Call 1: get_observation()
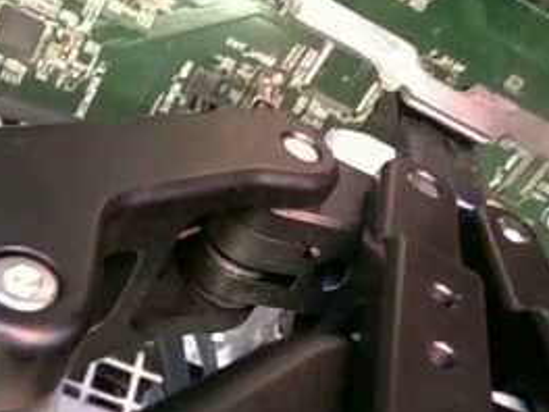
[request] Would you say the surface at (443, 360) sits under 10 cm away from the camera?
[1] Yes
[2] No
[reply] 1
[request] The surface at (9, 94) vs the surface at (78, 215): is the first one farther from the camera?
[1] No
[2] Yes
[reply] 2
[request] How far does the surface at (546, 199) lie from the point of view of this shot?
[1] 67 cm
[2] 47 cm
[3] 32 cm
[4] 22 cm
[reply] 4
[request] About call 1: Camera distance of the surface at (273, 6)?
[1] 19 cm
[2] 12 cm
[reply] 1
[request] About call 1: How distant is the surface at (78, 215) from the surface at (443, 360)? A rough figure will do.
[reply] 4 cm
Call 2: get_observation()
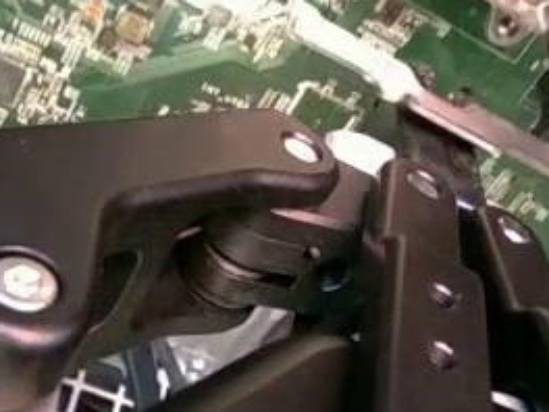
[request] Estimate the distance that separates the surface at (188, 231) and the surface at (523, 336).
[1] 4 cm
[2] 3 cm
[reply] 1
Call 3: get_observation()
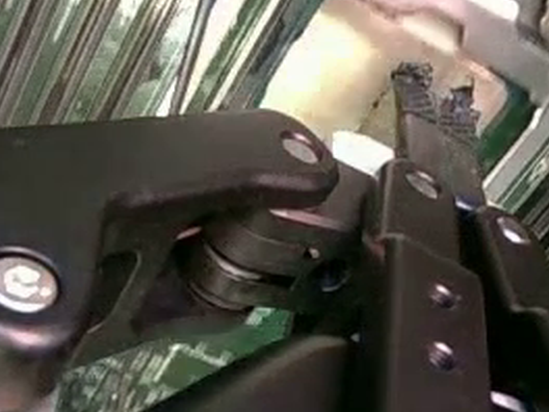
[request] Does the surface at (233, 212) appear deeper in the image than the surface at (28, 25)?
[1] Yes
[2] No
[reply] 2
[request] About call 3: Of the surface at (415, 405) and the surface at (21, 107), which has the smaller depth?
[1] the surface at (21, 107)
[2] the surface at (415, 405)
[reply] 2
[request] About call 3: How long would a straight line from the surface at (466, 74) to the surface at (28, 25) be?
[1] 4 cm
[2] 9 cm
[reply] 2
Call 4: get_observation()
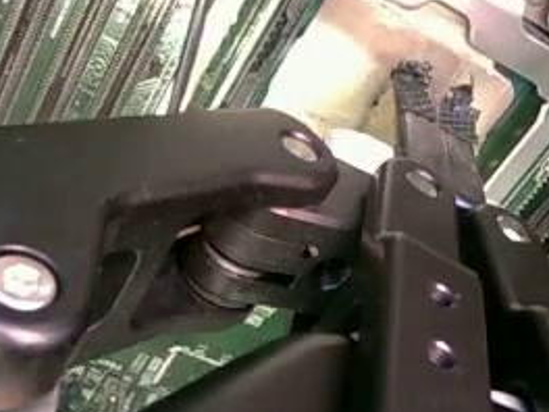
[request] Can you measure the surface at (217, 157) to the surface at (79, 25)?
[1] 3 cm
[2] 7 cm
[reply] 2
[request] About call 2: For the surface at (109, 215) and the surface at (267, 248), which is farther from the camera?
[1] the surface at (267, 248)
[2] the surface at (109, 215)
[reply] 1
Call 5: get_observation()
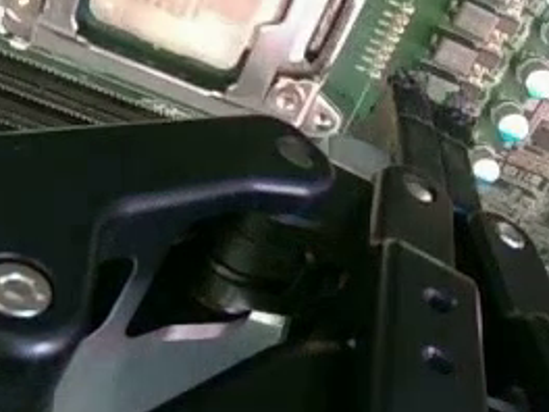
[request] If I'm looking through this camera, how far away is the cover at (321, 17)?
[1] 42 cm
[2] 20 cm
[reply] 2
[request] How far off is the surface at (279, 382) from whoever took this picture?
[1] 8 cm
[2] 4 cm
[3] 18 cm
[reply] 1
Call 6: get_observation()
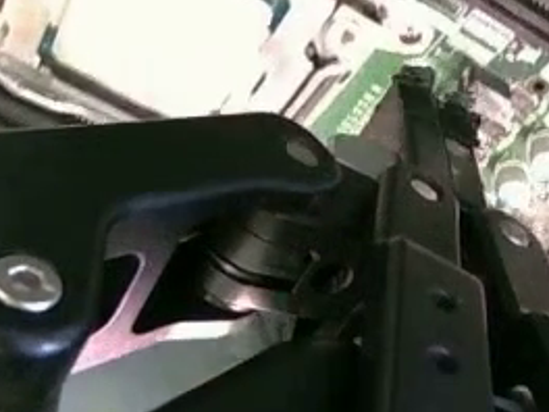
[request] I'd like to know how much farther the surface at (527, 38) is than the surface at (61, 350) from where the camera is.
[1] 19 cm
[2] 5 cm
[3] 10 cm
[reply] 3
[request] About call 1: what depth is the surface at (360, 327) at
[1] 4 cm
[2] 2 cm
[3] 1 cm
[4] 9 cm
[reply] 4
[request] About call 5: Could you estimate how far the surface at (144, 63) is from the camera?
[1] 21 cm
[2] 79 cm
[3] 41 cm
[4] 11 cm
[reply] 1
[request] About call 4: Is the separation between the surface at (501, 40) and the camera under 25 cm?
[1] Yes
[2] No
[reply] 1
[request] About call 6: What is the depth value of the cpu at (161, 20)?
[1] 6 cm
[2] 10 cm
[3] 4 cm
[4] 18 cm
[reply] 4
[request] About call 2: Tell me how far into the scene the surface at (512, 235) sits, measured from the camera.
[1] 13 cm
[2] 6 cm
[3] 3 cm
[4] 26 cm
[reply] 1
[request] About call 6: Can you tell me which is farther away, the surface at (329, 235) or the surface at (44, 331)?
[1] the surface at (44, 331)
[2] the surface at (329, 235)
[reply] 2
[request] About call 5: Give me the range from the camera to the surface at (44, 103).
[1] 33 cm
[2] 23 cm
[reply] 2
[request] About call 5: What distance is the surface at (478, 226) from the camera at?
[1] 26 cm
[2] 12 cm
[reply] 2
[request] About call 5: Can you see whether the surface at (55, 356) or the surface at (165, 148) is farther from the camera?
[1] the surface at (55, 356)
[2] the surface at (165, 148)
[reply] 2
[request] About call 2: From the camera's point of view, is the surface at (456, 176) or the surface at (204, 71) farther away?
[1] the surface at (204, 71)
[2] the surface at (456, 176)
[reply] 1
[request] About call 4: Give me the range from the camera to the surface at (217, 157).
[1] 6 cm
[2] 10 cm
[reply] 2
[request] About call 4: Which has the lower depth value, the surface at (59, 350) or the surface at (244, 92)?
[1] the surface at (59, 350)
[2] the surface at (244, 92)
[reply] 1
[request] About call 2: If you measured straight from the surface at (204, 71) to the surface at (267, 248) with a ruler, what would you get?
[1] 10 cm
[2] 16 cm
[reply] 1
